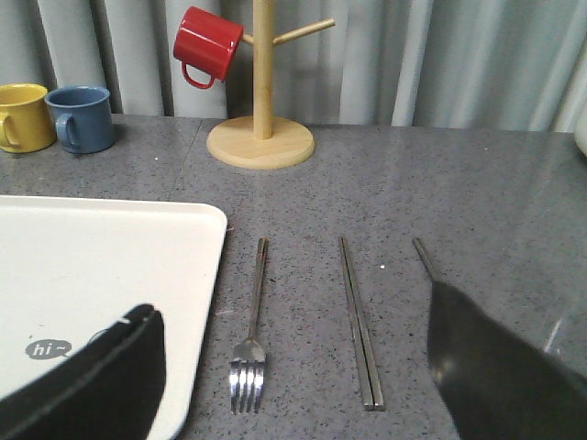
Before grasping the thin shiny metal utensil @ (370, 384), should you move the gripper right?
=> Yes.
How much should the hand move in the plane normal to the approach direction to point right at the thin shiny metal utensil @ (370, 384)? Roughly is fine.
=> 5 cm right and 16 cm down.
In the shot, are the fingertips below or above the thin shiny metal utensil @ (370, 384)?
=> Above.
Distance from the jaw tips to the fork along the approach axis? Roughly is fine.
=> Roughly 17 cm.
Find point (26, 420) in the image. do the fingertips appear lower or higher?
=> Higher.
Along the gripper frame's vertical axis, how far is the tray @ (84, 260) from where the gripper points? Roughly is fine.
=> 12 cm down.
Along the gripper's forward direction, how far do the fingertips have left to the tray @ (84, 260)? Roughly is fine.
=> Approximately 27 cm.
